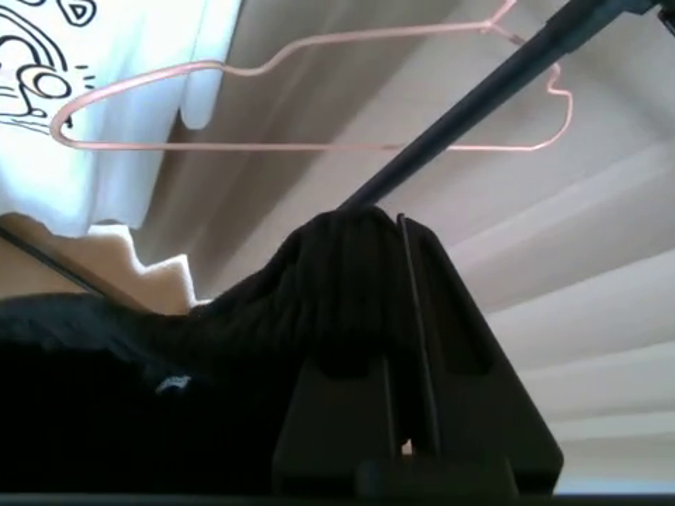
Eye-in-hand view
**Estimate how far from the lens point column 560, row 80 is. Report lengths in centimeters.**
46.9

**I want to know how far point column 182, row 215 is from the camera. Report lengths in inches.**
38.4

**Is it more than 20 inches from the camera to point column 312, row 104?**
Yes

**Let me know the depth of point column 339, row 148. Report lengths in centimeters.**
62.2

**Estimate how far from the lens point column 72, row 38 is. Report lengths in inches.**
17.7

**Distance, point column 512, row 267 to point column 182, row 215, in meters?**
0.670

